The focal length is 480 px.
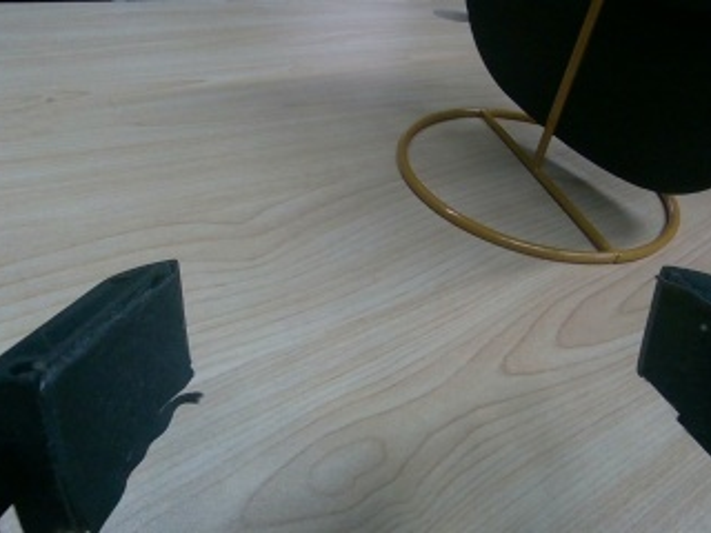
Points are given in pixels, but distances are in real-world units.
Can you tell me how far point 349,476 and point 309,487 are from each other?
1.2cm

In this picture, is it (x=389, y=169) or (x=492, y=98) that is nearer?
(x=389, y=169)

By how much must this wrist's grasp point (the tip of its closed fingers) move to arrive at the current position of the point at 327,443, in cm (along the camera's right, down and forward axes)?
(-2.1, 4.6, 3.0)

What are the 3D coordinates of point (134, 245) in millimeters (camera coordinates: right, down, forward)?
(-90, -9, 198)

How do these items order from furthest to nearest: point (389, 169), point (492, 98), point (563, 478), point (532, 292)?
1. point (492, 98)
2. point (389, 169)
3. point (532, 292)
4. point (563, 478)

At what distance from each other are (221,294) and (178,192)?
0.236ft

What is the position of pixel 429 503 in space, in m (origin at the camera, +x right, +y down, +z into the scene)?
(0.021, 0.065, 0.132)

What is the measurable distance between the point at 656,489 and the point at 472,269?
0.332 ft

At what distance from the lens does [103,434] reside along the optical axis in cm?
6.8

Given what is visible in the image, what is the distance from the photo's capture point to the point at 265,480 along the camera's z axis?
0.435 feet

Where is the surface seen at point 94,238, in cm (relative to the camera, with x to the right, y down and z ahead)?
(-10.7, -1.1, 19.9)

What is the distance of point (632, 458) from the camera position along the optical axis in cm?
14.7

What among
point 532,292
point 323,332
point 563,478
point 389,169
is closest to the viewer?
point 563,478

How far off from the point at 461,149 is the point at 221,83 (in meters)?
0.168

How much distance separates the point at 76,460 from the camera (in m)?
0.062

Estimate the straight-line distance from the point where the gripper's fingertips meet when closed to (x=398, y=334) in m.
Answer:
0.067

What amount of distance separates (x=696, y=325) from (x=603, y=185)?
22.5 cm

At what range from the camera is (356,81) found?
0.355 metres

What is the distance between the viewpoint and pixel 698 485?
5.61 inches

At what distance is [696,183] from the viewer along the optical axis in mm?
207

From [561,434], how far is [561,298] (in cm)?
6.5

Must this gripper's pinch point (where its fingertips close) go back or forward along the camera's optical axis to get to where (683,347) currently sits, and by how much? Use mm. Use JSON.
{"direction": "back", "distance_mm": 34}

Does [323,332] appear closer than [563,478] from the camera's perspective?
No

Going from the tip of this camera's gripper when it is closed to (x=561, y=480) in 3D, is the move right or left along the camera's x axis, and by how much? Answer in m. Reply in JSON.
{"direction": "right", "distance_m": 0.047}

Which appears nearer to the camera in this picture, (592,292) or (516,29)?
(592,292)

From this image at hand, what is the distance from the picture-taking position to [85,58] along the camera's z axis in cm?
33.6

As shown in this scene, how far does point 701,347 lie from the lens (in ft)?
0.244
